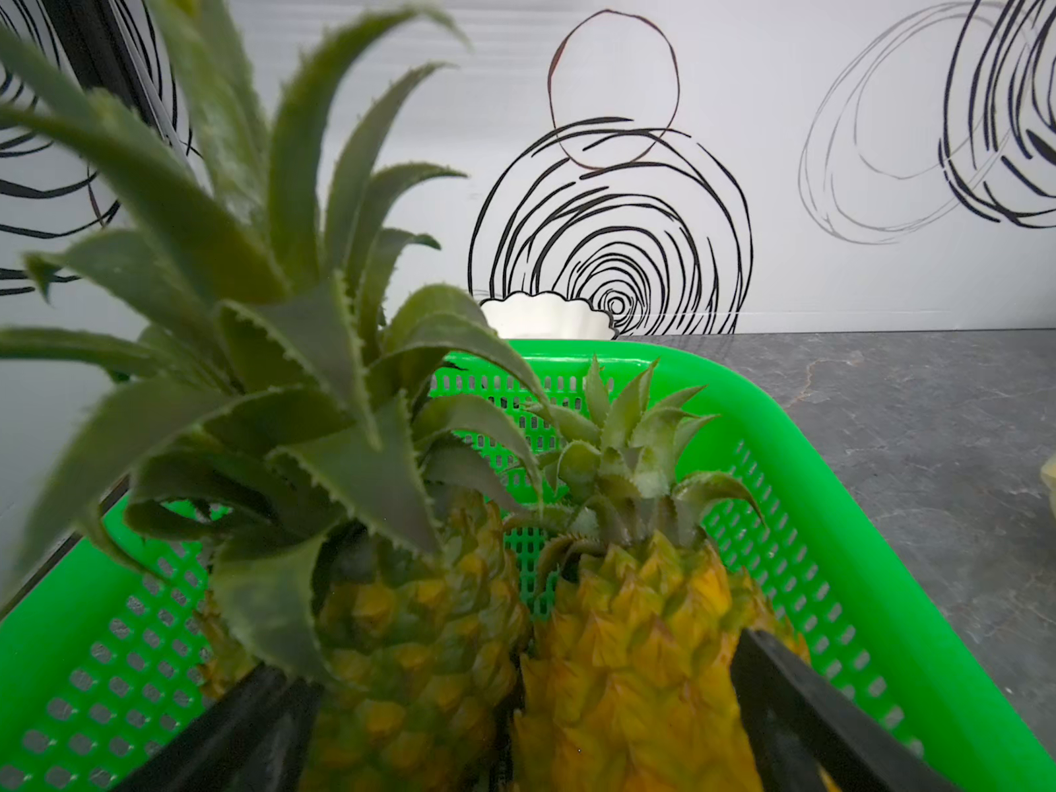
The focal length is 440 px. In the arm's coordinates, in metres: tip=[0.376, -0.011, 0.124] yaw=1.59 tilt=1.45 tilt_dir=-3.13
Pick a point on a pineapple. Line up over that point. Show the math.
Pineapple: at (629, 719)
Going straight down, the gripper lands at: (523, 738)
Error right in the image ≈ 0.025 m
Error up in the image ≈ -0.003 m
Image right, in the arm's axes = (cos(yaw), sin(yaw)) = (cos(1.59), sin(1.59)) = (-0.019, 1.000)
Image up, in the arm's axes = (-sin(yaw), cos(yaw)) = (-1.000, -0.019)
Move = error right × image right + error up × image up = 0.025 × (-0.019, 1.000) + (-0.003) × (-1.000, -0.019) = (0.003, 0.025) m
Goal = tip + move = (0.376, -0.011) + (0.003, 0.025) = (0.379, 0.014) m
Length of the move = √(0.003² + 0.025²) = 0.025 m
Lined up before the move (within 0.02 m)? 0.025 ≥ 0.02, so no
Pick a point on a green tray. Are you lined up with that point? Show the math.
Green tray: at (74, 691)
Going straight down, the gripper lands at: (523, 738)
Error right in the image ≈ -0.126 m
Error up in the image ≈ 0.009 m
Image right, in the arm's axes = (cos(yaw), sin(yaw)) = (cos(1.59), sin(1.59)) = (-0.019, 1.000)
Image up, in the arm's axes = (-sin(yaw), cos(yaw)) = (-1.000, -0.019)
Move = error right × image right + error up × image up = -0.126 × (-0.019, 1.000) + 0.009 × (-1.000, -0.019) = (-0.007, -0.126) m
Goal = tip + move = (0.376, -0.011) + (-0.007, -0.126) = (0.369, -0.137) m
Length of the move = √((-0.007)² + (-0.126)²) = 0.126 m
Lined up (within 0.02 m)? 0.126 ≥ 0.02, so no
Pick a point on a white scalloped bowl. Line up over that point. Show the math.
White scalloped bowl: at (540, 315)
Going straight down, the gripper lands at: (523, 738)
Error right in the image ≈ 0.018 m
Error up in the image ≈ 0.367 m
Image right, in the arm's axes = (cos(yaw), sin(yaw)) = (cos(1.59), sin(1.59)) = (-0.019, 1.000)
Image up, in the arm's axes = (-sin(yaw), cos(yaw)) = (-1.000, -0.019)
Move = error right × image right + error up × image up = 0.018 × (-0.019, 1.000) + 0.367 × (-1.000, -0.019) = (-0.367, 0.011) m
Goal = tip + move = (0.376, -0.011) + (-0.367, 0.011) = (0.009, 0.000) m
Length of the move = √((-0.367)² + 0.011²) = 0.367 m
Lined up before the move (within 0.02 m)? 0.367 ≥ 0.02, so no
